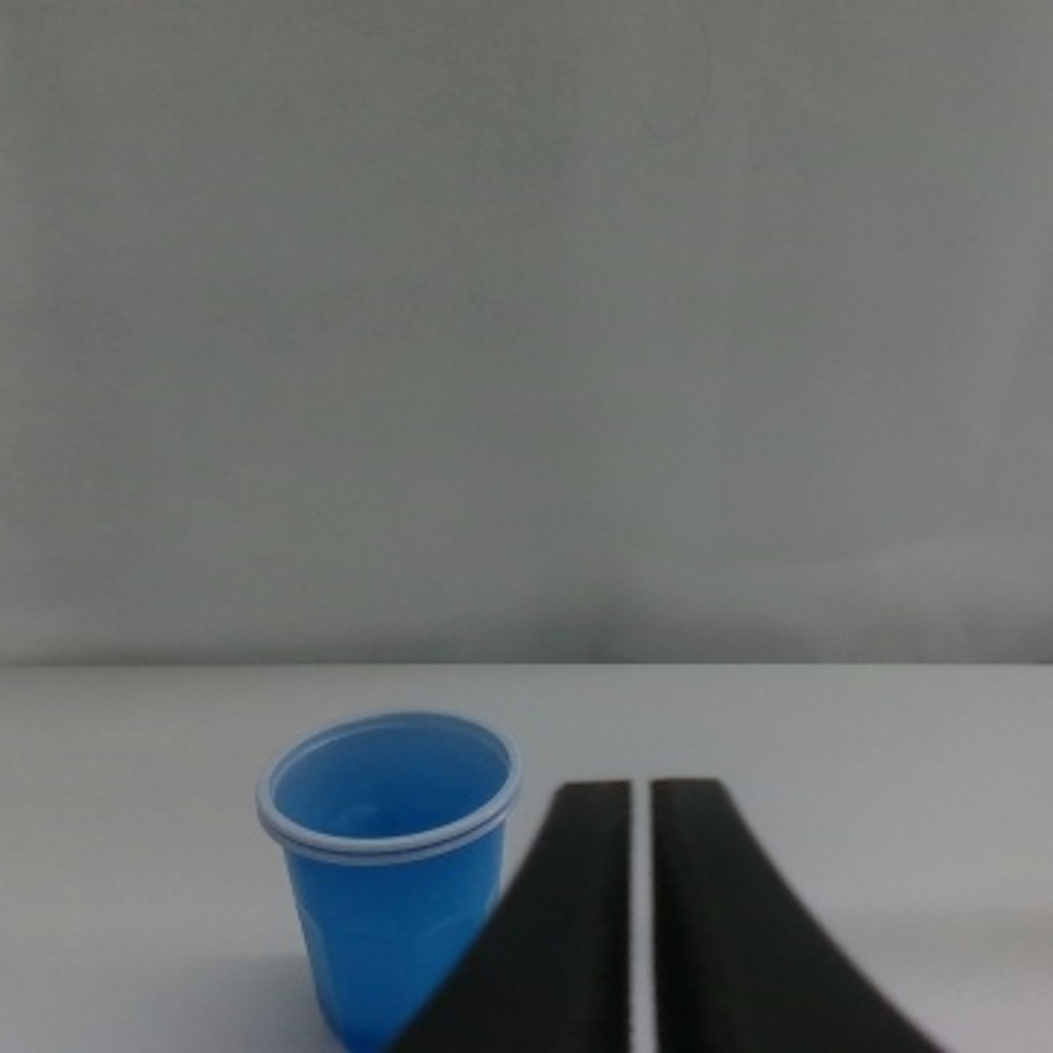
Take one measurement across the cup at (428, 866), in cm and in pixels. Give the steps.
Actual span ≈ 5.8 cm
Opposite edges: (297, 908), (501, 843)
Apparent span = √((501 − 297)² + (908 − 843)²) = 214 px
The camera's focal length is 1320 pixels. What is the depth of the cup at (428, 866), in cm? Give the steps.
Distance from the camera = focal length × actual span / apparent span = 1320 × 5.8 / 214 = 35.8 cm
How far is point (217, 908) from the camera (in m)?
0.440
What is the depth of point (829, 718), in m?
0.554
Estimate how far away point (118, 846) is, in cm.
47.3
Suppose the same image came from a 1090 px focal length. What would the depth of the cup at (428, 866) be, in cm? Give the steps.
Distance from the camera = focal length × actual span / apparent span = 1090 × 5.8 / 214 = 29.5 cm
